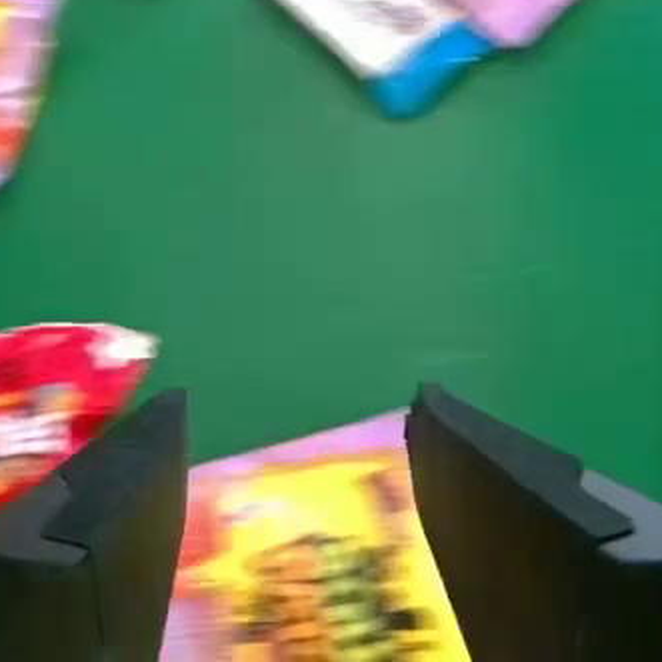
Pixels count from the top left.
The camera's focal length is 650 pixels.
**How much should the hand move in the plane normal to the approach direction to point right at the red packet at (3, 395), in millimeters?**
left: 78; down: 32

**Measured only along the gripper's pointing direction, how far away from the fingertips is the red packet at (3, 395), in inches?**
2.6

